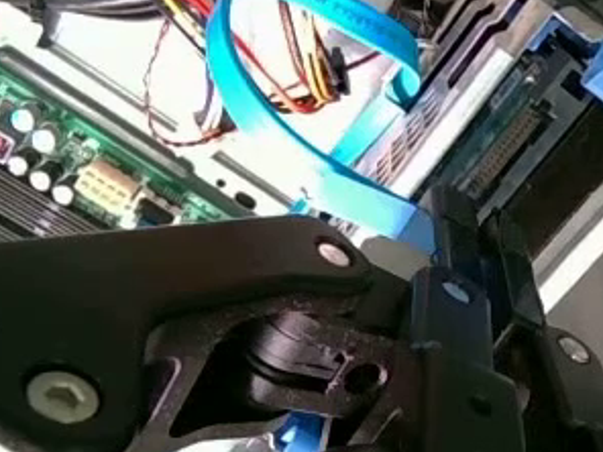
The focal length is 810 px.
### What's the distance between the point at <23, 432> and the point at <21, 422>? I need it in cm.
0.1 cm

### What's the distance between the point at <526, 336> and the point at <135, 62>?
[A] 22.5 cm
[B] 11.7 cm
[A]

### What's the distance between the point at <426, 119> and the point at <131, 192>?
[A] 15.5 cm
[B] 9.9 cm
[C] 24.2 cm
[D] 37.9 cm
[A]

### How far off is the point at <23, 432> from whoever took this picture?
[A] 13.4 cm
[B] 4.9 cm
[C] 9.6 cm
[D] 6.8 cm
[D]

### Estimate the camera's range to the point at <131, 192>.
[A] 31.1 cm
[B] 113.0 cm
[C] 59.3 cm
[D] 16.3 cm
[A]

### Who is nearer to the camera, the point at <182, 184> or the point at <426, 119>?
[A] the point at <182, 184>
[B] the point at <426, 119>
[B]

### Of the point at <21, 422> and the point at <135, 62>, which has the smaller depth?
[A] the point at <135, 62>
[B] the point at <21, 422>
[B]

